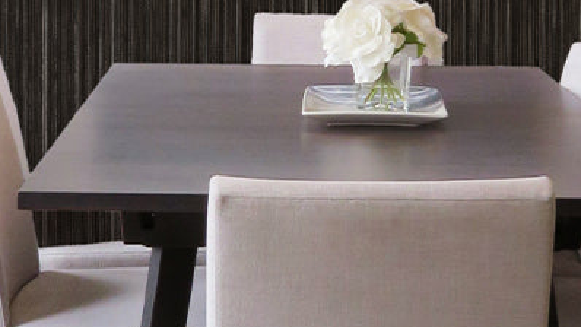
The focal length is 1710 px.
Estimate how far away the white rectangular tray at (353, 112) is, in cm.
305.8
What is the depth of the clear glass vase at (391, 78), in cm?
306.2
